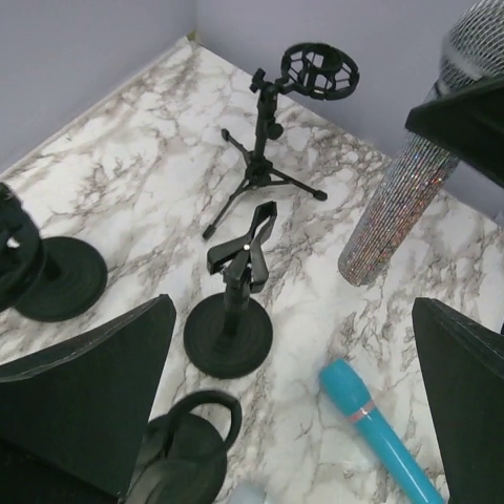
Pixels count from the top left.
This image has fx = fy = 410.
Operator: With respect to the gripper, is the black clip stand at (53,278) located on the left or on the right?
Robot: left
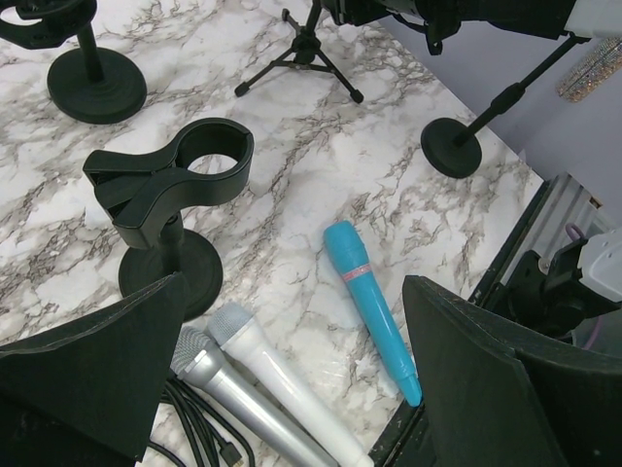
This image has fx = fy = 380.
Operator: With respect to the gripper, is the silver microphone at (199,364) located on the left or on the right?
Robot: left
